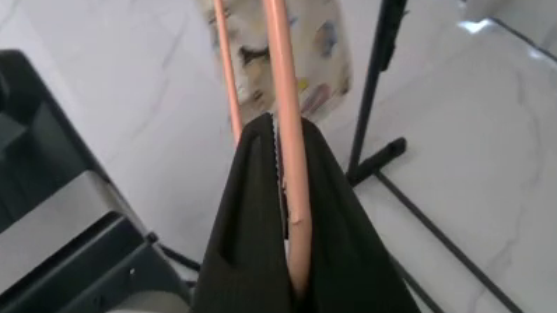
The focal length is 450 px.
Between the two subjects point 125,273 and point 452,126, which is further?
point 452,126

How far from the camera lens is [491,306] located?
3.647 ft

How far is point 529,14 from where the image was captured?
57.14 inches

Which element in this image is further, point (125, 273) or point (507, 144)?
point (507, 144)

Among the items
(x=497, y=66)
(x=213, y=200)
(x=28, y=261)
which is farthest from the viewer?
(x=497, y=66)

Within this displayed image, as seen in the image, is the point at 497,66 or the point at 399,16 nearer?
the point at 399,16

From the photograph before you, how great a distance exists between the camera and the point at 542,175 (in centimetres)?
128.7

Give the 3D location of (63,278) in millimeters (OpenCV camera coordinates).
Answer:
(-175, 100, 359)

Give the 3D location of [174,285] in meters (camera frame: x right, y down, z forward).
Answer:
(-0.086, 0.107, 0.372)

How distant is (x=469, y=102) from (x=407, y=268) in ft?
1.88

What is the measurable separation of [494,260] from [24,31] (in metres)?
1.70

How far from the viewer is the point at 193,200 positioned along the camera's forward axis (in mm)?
1255

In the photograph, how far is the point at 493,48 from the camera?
1.52 m

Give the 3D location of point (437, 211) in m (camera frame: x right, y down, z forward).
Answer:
(0.416, 0.144, 1.239)

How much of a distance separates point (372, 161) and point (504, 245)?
38.1cm

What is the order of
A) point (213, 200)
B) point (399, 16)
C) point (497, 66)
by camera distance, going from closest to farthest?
point (399, 16)
point (213, 200)
point (497, 66)

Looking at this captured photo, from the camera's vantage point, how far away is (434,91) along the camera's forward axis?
144.0cm

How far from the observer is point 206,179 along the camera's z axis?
128.8 cm

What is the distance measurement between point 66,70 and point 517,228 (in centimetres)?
145.1

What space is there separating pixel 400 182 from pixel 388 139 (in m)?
0.14

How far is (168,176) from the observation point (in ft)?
4.25

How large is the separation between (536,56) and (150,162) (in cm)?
125.1

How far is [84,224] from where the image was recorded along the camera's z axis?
14.40 inches
